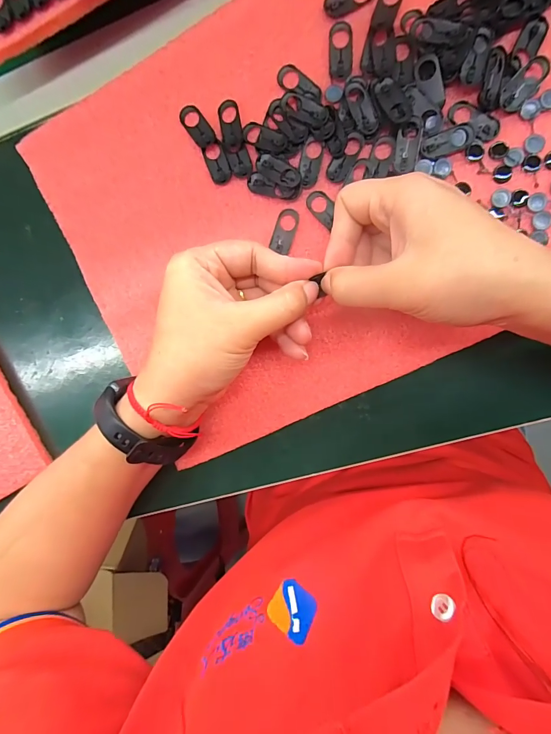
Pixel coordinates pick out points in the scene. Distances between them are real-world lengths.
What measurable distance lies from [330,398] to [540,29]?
0.248 meters

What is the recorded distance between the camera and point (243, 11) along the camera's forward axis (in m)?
0.235

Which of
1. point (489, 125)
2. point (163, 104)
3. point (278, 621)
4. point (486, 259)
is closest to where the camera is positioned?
point (486, 259)

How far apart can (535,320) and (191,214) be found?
212 millimetres

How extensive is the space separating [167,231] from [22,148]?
0.406 ft

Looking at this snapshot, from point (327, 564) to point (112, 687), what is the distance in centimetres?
13.8

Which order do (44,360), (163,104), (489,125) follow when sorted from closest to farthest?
(489,125) → (163,104) → (44,360)

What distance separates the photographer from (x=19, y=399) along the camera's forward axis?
294 mm

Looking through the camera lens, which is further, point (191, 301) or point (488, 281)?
point (191, 301)

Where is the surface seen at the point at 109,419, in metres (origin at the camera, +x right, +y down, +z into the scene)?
(-0.093, 0.029, 0.208)

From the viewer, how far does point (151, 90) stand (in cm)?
25.2

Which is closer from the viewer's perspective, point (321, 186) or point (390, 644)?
point (390, 644)

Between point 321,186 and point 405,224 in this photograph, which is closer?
point 405,224

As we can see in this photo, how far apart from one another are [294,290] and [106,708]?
9.58 inches

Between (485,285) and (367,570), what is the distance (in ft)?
0.529

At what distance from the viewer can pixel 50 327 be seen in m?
0.283

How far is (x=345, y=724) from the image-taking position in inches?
5.10

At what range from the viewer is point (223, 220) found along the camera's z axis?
0.824 ft

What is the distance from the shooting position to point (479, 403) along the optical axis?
0.253 m

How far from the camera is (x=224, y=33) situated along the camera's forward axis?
0.239 meters

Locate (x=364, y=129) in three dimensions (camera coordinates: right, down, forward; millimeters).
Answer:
(55, -147, 229)

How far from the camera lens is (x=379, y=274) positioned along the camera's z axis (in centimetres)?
17.8

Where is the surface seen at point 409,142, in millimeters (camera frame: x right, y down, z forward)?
(82, -139, 229)
